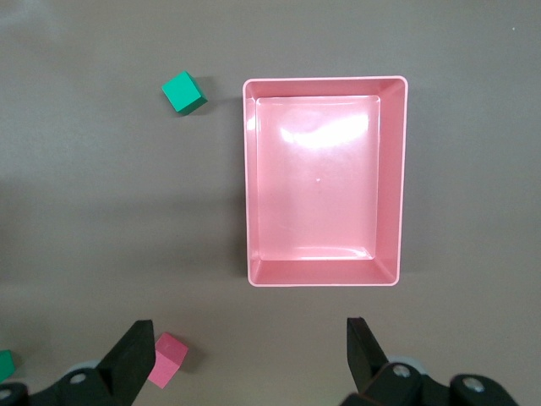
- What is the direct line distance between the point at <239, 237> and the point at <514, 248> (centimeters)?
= 51.1
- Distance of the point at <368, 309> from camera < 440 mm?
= No
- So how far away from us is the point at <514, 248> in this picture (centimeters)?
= 60.0
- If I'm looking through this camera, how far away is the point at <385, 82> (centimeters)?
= 49.5
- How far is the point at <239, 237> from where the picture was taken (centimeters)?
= 61.9
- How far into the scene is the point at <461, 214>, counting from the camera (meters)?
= 0.594
